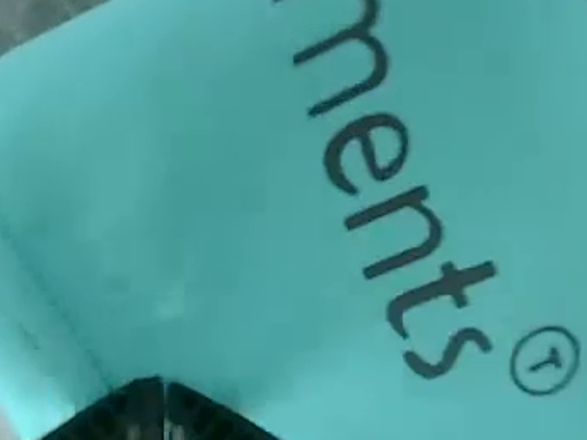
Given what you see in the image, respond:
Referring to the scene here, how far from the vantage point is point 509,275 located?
0.12 m

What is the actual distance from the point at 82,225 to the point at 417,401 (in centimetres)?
6.0

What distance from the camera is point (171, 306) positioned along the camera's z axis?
0.385 ft

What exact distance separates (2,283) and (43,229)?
1.1cm

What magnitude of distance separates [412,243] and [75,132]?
0.05 meters

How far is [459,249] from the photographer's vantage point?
11.9 centimetres

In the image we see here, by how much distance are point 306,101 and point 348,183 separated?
0.53 inches

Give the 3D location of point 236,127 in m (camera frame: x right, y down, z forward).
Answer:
(-0.008, -0.013, 0.112)

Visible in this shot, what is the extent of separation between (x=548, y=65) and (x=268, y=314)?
0.05 m

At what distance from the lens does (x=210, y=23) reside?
108 mm

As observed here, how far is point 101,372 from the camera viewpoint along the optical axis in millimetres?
119

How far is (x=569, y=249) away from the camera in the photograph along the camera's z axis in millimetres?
121

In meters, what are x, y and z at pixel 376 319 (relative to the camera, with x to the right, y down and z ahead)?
(0.013, 0.016, 0.121)

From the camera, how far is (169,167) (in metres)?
0.11

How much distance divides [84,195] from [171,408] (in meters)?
0.04

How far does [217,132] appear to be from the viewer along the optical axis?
4.39 inches

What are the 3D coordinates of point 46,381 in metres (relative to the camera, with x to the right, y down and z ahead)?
(-0.039, 0.025, 0.118)

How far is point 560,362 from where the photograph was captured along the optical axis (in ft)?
0.41
